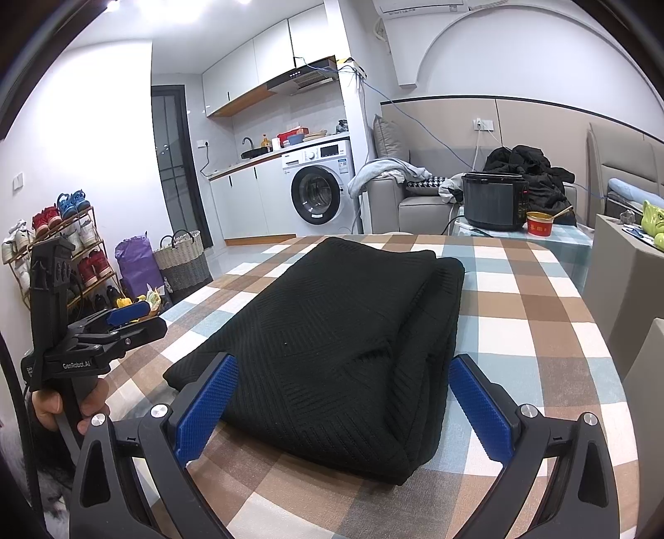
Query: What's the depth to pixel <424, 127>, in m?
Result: 2.048 meters from the camera.
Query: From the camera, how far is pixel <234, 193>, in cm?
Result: Estimated at 266.2 centimeters.
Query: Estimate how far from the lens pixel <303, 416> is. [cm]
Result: The camera is 16.1 centimeters from pixel <303, 416>.
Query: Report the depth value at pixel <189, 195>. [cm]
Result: The camera is 265.0 centimeters from pixel <189, 195>.
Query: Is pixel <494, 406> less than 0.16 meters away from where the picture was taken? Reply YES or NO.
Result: YES
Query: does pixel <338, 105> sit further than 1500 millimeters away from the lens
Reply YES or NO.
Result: YES
